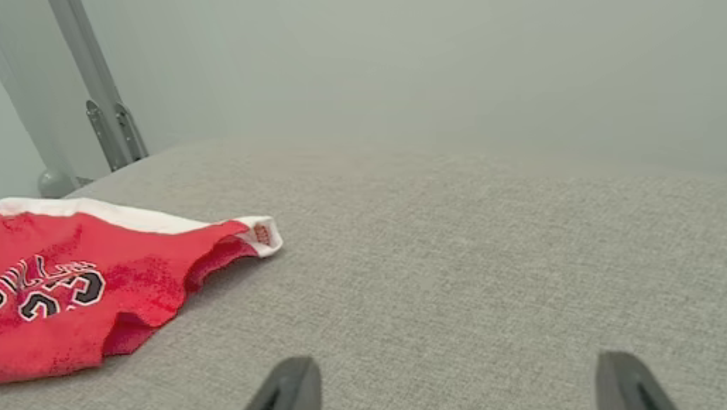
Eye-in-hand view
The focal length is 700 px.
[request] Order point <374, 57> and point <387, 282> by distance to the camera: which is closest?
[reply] Point <387, 282>.
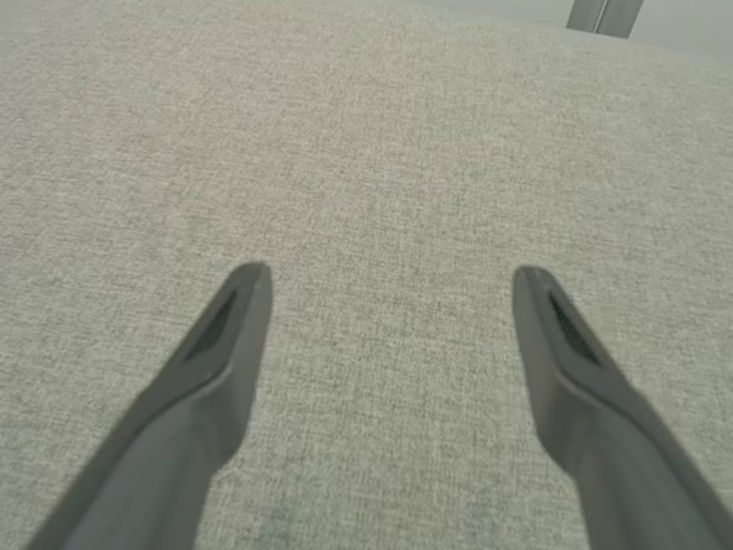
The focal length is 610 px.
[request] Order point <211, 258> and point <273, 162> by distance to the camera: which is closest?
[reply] Point <211, 258>.
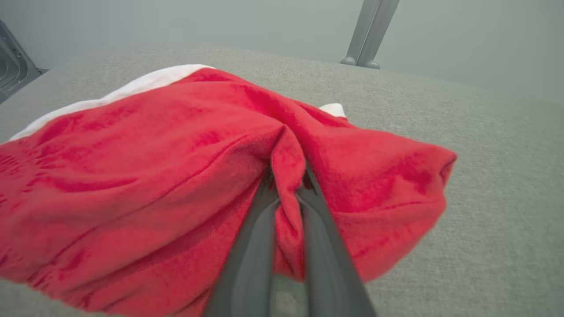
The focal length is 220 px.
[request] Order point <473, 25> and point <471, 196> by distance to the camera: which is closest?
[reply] Point <471, 196>.
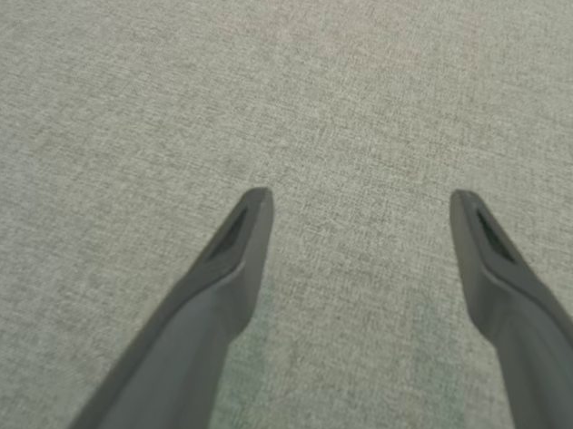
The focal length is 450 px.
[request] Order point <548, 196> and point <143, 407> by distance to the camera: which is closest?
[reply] Point <143, 407>.
